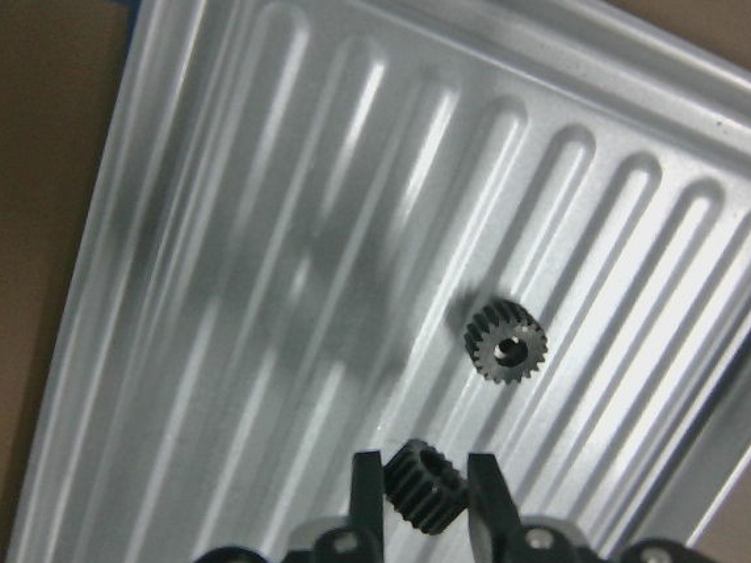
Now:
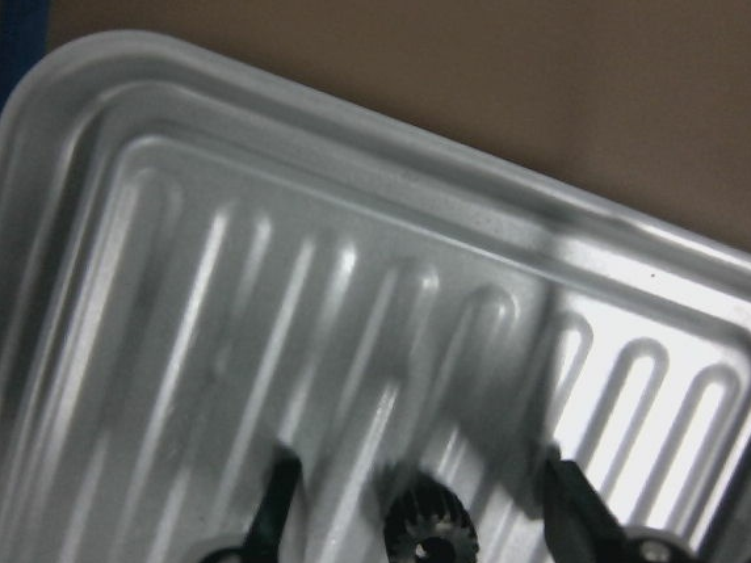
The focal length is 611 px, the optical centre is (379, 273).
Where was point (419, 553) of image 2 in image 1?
[496, 353]
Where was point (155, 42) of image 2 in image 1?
out of view
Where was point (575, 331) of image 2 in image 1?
[644, 171]
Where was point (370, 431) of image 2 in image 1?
[459, 251]
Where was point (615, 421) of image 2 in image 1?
[670, 252]
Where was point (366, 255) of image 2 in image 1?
[468, 92]
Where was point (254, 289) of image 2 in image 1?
[366, 120]
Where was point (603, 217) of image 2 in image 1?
[684, 63]
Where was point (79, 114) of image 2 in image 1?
out of view
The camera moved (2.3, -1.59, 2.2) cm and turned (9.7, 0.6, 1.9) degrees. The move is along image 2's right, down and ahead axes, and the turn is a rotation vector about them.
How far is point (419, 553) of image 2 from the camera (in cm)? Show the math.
Match in image 1: (496, 353)
Lens distortion: small
Without the rotation = (496, 353) rotated by (-9.7, -0.6, -1.9) degrees = (498, 457)
Shift in y = 457 − 553 = -96 px
Pixels from centre = 457 − 273 = 184 px
Depth = (focal length × move down − pixels from centre × move ahead) ÷ shift = (611 × (-1.59) − 184 × 2.2) ÷ (-96) = (-971.49 − 404.8) ÷ (-96) = -1376.29 ÷ (-96) = 14.3 cm
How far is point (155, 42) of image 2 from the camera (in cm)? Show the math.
Match in image 1: out of view, so can't triangulate
Depth ≈ 12.2 cm
